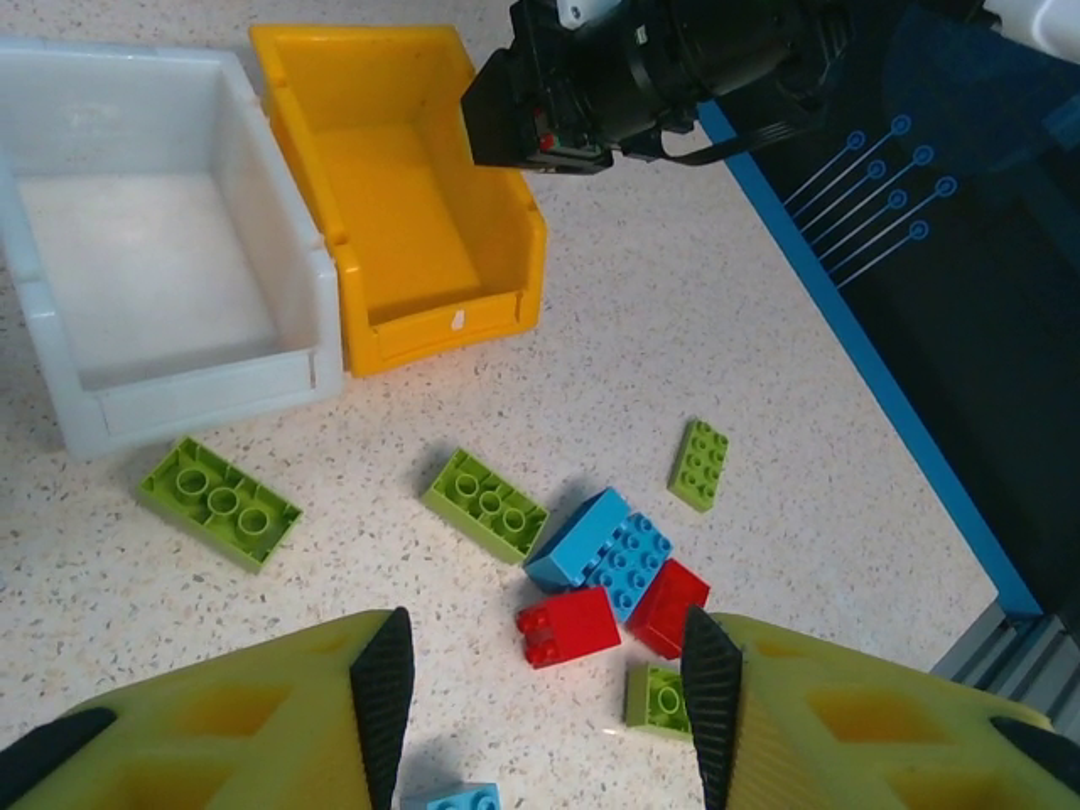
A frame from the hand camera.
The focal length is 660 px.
Q: Set the gripper width for the red brick seen at x=569, y=628: how wide is it? [cm] Digits only.
A: 3.3
Q: Estimate the actual length of the red brick seen at x=569, y=628. [cm] Digits only.
A: 4.9
Q: Compute the depth of the white bin seen at x=152, y=270 in camera coordinates. [cm] Digits only.
A: 34.7
Q: how far away is the white bin seen at x=152, y=270 from the yellow bin seen at x=397, y=203
[cm] Digits only.
A: 15.4
Q: The yellow bin seen at x=397, y=203 and the red brick seen at x=569, y=628: which is further from the camera?
A: yellow bin
